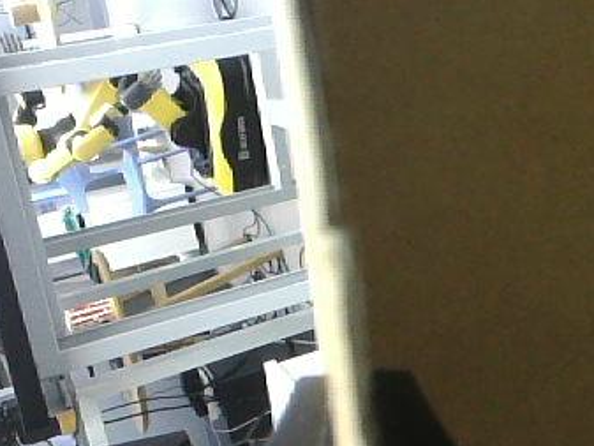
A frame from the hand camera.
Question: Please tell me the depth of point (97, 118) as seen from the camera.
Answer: Point (97, 118) sits 3424 mm from the camera.

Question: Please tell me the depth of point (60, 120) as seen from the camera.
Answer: Point (60, 120) sits 3441 mm from the camera.

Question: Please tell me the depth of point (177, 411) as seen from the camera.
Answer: Point (177, 411) sits 2682 mm from the camera.

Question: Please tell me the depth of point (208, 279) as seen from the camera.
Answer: Point (208, 279) sits 2674 mm from the camera.

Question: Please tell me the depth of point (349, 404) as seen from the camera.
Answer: Point (349, 404) sits 102 mm from the camera.

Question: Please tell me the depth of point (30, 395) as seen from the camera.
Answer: Point (30, 395) sits 1750 mm from the camera.

